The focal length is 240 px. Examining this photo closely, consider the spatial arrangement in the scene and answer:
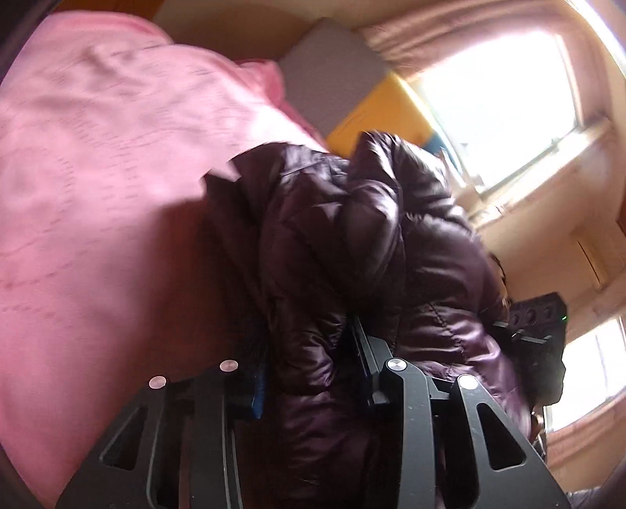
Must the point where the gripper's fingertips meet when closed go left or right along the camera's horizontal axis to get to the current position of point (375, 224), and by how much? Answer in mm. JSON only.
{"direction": "right", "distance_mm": 28}

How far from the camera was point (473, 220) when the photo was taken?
1.669 meters

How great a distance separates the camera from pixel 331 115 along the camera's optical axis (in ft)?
2.884

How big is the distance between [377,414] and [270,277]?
0.232 ft

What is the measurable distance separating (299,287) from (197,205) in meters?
0.113

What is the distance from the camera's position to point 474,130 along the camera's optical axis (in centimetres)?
123.8

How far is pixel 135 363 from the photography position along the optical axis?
0.280 ft

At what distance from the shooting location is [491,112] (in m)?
1.106

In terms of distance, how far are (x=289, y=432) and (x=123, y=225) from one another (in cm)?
14.4

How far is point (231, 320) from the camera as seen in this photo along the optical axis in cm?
13.9

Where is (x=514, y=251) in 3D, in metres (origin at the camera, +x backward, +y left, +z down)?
(-2.096, -2.361, -0.136)

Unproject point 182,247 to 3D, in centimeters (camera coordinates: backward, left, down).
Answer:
(-13.9, 8.3, -1.0)

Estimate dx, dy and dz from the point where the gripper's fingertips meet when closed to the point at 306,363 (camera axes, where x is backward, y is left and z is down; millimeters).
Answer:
(37, 2, 6)

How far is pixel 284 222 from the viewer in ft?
0.355

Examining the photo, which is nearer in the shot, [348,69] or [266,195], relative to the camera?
[266,195]

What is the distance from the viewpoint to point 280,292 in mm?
104

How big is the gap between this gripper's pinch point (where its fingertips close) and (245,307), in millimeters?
47

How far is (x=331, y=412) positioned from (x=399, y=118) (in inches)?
46.49

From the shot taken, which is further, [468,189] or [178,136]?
[468,189]

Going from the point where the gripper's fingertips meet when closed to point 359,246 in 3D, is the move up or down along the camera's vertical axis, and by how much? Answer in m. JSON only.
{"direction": "up", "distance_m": 0.042}

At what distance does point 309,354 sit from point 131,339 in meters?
0.088

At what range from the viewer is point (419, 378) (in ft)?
0.224

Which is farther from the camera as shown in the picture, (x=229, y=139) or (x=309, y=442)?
(x=229, y=139)

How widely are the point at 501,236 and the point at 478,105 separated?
1.438 metres

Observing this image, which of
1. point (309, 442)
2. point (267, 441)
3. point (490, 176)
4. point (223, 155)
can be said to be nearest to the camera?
point (309, 442)

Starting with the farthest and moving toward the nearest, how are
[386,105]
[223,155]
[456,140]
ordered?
[456,140] → [386,105] → [223,155]

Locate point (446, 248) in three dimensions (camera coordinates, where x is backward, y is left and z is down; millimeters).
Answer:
(-139, -86, -10)
